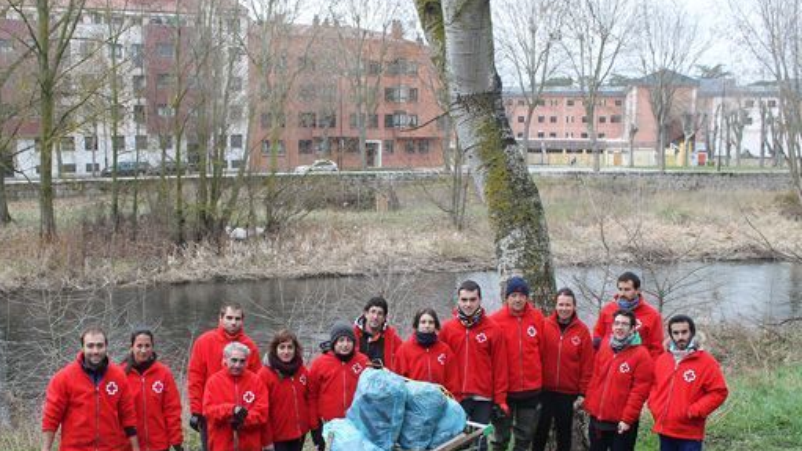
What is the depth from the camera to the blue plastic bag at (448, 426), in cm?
624.6
